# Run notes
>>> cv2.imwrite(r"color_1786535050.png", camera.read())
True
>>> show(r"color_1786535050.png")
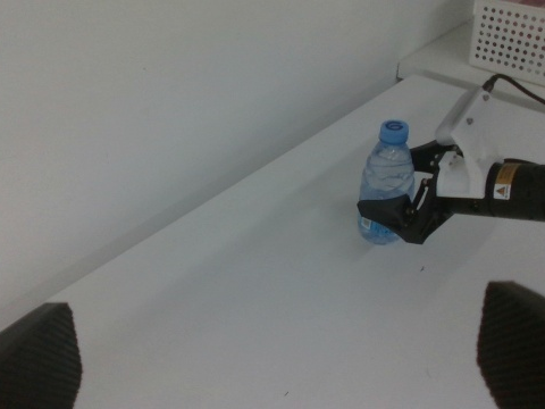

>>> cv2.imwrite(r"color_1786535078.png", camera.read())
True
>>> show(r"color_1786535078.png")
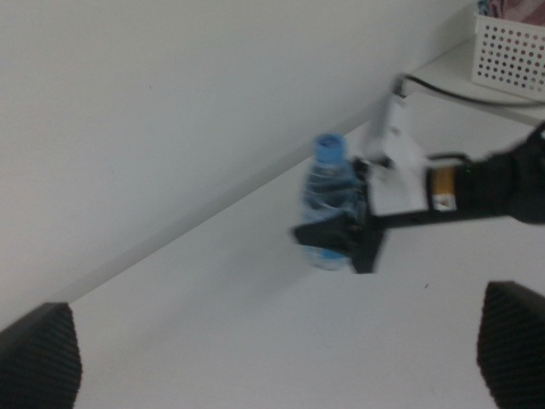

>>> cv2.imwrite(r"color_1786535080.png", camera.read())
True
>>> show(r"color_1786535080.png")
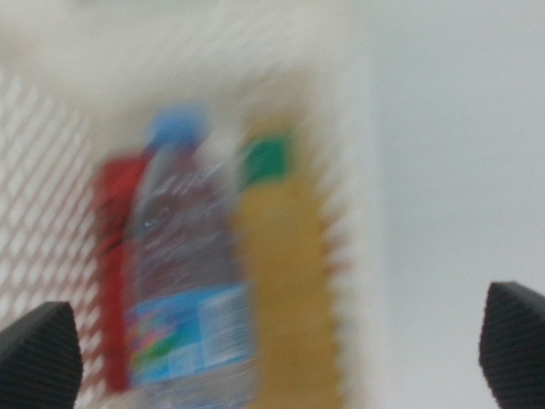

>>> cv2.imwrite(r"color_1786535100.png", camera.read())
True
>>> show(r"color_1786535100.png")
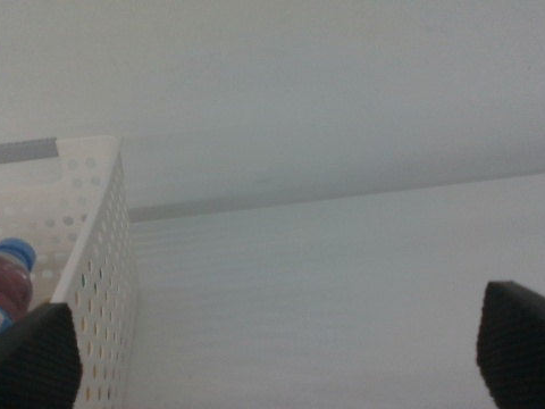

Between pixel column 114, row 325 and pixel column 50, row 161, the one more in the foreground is pixel column 114, row 325.
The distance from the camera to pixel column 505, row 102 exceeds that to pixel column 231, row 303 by 16.6 cm.
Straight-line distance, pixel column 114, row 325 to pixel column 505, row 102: 50.3 cm.
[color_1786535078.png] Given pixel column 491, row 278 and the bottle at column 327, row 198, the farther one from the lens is pixel column 491, row 278.
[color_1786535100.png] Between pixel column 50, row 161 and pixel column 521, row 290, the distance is 43.1 cm.
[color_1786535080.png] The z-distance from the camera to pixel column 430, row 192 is 37.5 cm.
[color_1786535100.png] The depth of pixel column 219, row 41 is 54.8 cm.
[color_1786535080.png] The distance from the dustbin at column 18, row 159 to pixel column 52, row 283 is 7.2 cm.
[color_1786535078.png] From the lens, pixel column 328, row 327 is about 57.8 cm away.
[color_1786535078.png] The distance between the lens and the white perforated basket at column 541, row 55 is 86.8 cm.
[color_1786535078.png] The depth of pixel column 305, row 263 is 65.4 cm.
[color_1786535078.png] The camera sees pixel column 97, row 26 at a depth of 54.5 cm.
